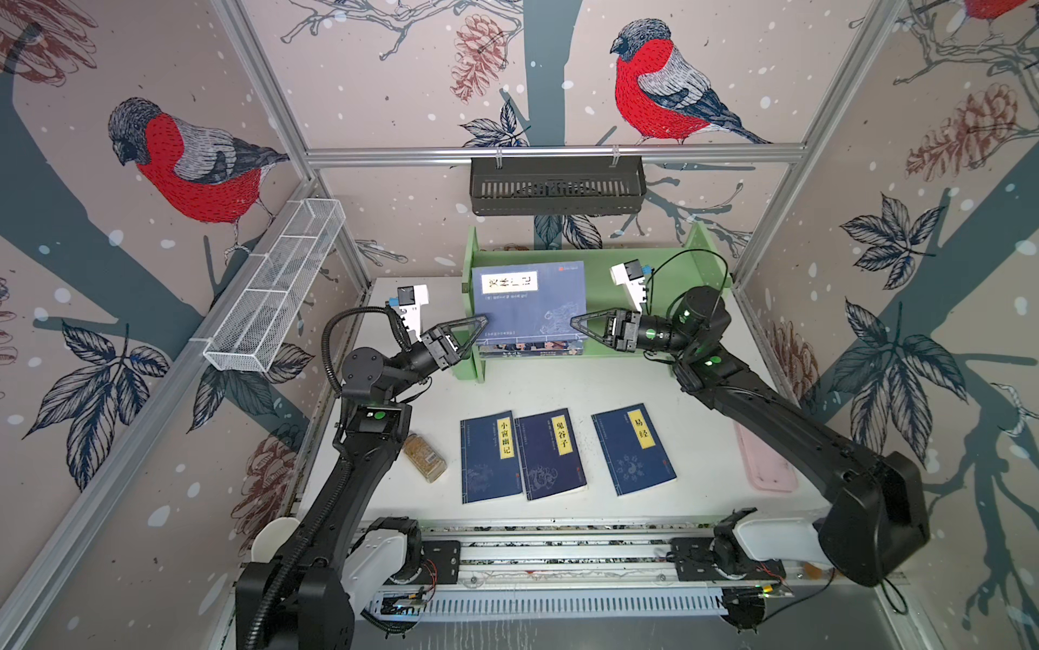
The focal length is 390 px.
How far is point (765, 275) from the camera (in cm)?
117.8
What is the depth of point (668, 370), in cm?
101.4
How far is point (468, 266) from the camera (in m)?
0.771
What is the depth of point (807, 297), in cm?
94.1
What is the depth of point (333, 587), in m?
0.394
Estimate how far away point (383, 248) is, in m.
1.184
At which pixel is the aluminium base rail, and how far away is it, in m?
(567, 567), 0.744 m
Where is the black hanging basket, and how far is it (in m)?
(495, 189), 0.948 m
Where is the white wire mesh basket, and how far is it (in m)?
(274, 291), 0.782 m
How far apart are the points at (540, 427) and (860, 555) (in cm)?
59.3
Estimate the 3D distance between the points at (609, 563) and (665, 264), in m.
0.577
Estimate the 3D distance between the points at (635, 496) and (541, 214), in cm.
74.3
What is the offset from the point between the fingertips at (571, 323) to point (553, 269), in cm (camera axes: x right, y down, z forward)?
-3.0, -8.8, -0.6
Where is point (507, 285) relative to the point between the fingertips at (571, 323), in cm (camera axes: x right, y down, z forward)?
-10.5, -6.3, 0.2
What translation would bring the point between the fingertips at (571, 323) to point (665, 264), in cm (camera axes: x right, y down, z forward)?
14.7, -9.4, -2.7
